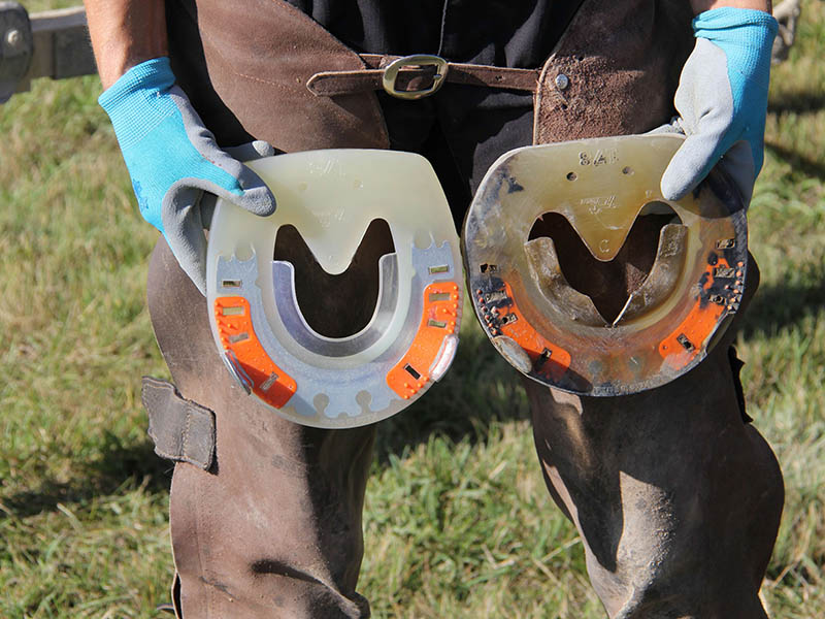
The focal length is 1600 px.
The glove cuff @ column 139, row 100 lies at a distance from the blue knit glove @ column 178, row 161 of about 5.3 cm.
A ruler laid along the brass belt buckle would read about 4.4 cm.
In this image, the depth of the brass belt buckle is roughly 103.6 cm.
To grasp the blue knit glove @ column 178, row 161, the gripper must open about 9.0 cm.
